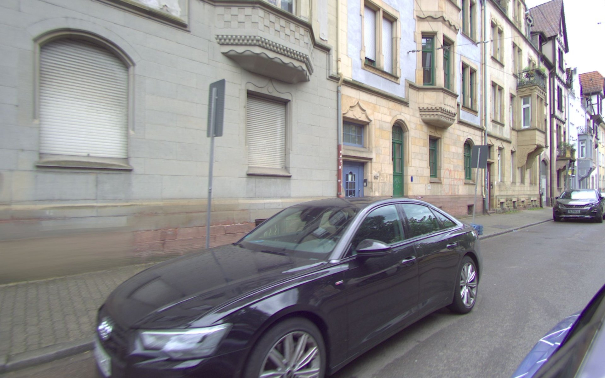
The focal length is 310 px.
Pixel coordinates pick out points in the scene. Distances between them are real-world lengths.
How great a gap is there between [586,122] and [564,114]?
16.3m

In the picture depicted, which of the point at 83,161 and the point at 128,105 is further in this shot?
the point at 128,105

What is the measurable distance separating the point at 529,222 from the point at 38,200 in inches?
684

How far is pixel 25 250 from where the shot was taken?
4755mm

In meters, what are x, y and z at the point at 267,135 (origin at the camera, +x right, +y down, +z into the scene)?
(-0.80, -1.22, 8.01)

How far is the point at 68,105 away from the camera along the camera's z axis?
5329mm

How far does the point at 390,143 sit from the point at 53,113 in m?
11.0

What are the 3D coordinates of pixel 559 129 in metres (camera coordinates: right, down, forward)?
(23.52, -4.85, 28.22)

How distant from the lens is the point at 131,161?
5764 millimetres

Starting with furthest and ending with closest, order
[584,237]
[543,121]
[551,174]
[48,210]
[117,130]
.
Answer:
[551,174], [543,121], [584,237], [117,130], [48,210]

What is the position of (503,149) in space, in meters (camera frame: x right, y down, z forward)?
(12.84, -2.18, 19.62)

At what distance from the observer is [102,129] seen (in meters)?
5.64

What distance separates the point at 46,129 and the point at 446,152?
47.1 feet

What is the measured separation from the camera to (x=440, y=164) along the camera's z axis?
14.0m

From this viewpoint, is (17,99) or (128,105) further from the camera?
(128,105)

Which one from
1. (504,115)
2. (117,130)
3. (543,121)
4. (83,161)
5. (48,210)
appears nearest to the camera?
(48,210)

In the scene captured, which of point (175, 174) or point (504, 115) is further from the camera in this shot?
point (504, 115)

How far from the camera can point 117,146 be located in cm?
580

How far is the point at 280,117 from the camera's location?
827cm

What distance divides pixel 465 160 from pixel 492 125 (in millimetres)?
3474

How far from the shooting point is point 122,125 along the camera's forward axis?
586 centimetres

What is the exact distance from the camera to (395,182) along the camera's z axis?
11.9m

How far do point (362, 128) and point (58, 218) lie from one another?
8652mm
